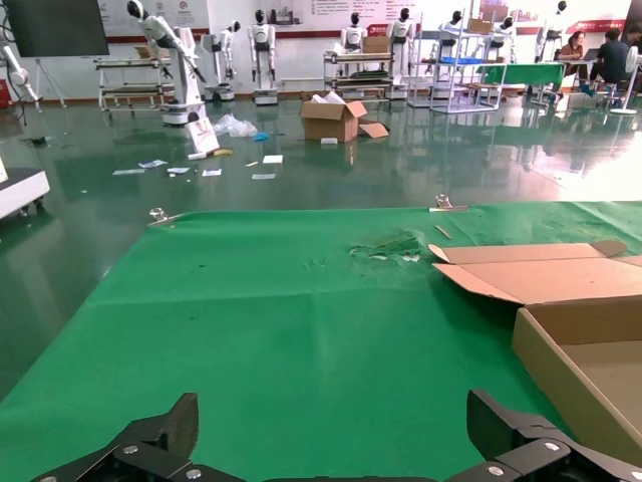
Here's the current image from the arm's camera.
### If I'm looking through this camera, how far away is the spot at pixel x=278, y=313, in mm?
481 mm, roughly.

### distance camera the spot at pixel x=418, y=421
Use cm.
The spot at pixel x=418, y=421 sits about 34.0 cm away.

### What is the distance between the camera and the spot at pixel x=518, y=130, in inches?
Estimated at 170.5 in.

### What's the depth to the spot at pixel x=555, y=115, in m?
Estimated at 4.868 m.

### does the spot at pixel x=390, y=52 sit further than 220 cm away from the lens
yes

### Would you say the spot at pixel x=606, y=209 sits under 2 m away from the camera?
yes

